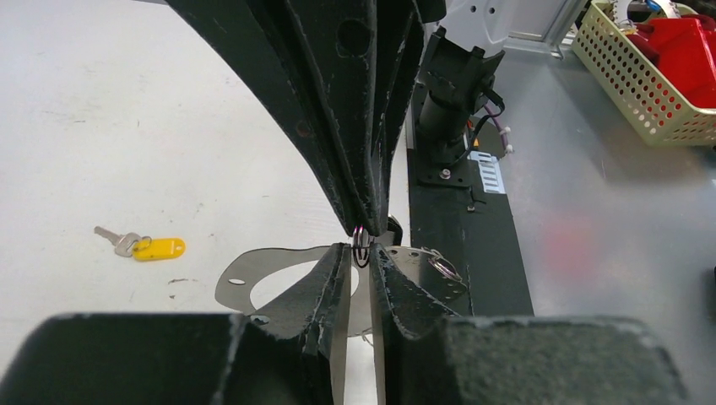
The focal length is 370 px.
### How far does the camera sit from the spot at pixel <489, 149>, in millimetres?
520 mm or so.

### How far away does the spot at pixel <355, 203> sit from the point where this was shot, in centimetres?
13.0 cm or so.

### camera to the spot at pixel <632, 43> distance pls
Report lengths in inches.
Looks like 23.4 in.

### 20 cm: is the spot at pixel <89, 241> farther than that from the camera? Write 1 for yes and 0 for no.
1

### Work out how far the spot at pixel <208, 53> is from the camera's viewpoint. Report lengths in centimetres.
I'd estimate 55.3 cm.

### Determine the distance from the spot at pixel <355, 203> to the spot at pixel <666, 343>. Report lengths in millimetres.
Roughly 436 mm.

